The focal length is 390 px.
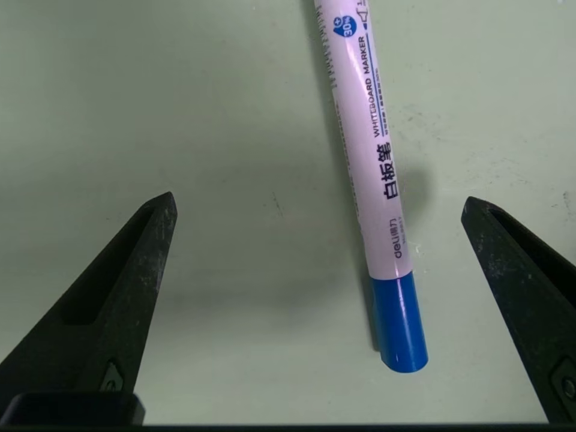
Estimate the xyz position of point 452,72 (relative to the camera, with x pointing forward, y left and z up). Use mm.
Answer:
(139, -59, 52)

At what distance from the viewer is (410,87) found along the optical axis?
0.139 metres

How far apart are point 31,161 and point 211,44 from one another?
0.076 meters

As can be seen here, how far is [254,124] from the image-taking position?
0.139 meters

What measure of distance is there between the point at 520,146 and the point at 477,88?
2.8 cm

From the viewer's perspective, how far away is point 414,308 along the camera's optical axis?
0.141m

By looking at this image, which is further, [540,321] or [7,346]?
[7,346]

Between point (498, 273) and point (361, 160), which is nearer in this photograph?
point (498, 273)

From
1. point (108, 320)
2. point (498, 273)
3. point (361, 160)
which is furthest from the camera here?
point (361, 160)

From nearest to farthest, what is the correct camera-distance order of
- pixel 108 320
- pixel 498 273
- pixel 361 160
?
pixel 108 320
pixel 498 273
pixel 361 160

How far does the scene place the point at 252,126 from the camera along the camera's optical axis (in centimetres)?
13.9

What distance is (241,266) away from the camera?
0.486 feet

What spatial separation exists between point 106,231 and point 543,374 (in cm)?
14.0

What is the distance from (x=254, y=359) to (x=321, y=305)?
0.036 metres

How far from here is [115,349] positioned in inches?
3.00

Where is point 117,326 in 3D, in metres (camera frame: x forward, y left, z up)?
(0.078, 0.035, -0.023)

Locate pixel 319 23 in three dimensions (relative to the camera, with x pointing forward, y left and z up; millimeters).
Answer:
(124, -10, 62)

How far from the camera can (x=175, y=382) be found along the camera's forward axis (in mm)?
156

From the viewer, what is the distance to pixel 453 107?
0.464 ft

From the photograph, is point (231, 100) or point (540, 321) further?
point (231, 100)

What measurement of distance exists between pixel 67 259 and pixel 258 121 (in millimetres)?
88

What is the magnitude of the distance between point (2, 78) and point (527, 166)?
192mm

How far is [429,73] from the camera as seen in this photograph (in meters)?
0.139
